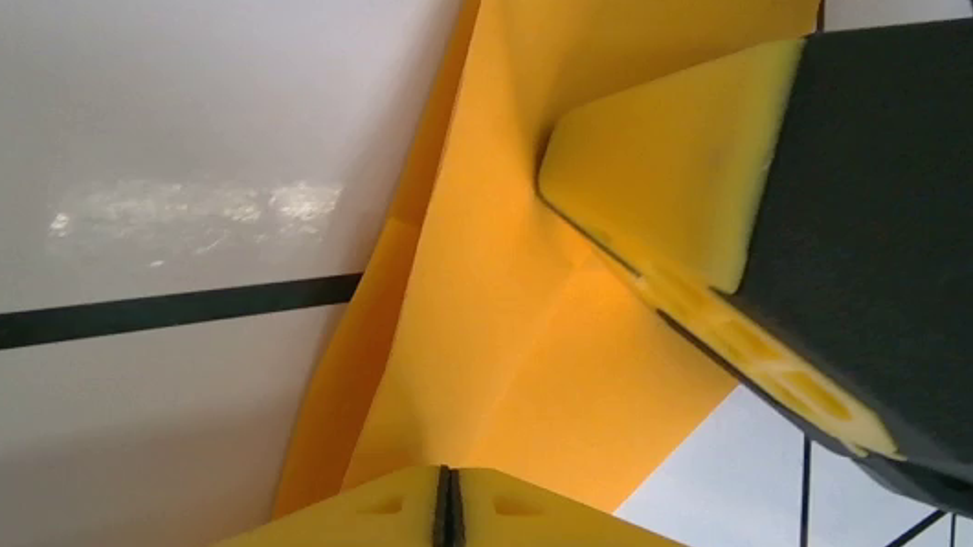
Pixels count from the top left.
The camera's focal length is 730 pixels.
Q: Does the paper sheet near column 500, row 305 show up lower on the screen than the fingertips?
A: no
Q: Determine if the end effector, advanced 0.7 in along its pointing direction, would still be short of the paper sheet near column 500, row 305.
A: yes
